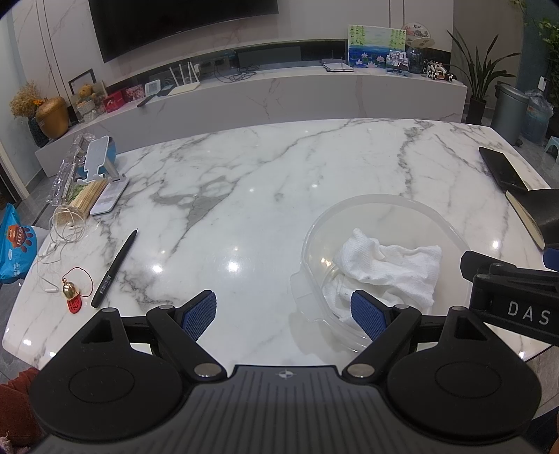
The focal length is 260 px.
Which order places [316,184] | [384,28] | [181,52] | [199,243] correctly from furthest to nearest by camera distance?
[181,52], [384,28], [316,184], [199,243]

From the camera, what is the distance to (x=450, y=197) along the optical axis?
0.314 meters

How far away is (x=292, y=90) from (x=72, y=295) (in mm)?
1227

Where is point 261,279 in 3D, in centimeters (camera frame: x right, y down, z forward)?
(-2.2, 4.7, 25.9)

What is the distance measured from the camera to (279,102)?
1185 millimetres

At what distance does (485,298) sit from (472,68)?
167.3 cm

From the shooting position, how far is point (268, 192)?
0.351 metres

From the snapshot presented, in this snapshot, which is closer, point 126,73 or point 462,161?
point 462,161

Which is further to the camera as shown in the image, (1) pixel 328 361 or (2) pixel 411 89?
(2) pixel 411 89

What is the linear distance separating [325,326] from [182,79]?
1.498 meters

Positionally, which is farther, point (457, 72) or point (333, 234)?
point (457, 72)

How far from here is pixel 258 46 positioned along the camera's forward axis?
3.810 ft

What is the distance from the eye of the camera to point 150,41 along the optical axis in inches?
38.85

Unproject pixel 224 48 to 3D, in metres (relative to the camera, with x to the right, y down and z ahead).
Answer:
(-0.323, -1.005, 1.131)

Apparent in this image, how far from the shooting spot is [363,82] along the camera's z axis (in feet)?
3.574

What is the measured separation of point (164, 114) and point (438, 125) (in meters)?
1.286

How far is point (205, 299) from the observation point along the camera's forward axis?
0.128 m

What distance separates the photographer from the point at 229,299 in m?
0.246

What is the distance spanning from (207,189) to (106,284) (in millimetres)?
199

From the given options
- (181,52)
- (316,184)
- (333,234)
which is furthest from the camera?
(181,52)

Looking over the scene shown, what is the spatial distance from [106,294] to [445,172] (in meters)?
0.515

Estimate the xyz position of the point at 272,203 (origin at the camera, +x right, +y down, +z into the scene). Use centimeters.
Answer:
(-1.5, -3.8, 33.5)

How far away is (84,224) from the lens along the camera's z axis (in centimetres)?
35.6
